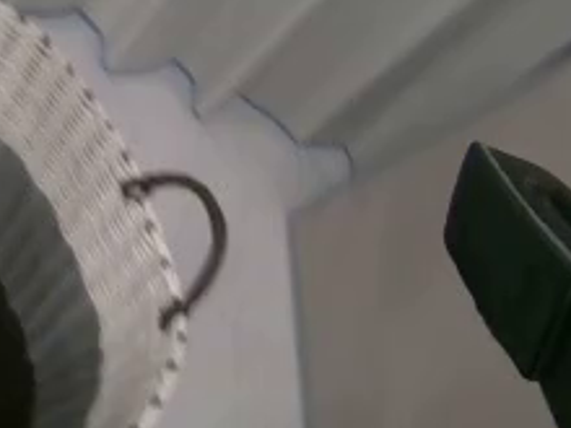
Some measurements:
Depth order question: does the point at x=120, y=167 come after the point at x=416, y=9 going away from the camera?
no

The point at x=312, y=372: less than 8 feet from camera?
yes

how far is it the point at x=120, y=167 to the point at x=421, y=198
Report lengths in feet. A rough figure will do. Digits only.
2

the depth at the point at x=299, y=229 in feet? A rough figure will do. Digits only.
5

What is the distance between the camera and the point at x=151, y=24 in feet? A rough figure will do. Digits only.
5

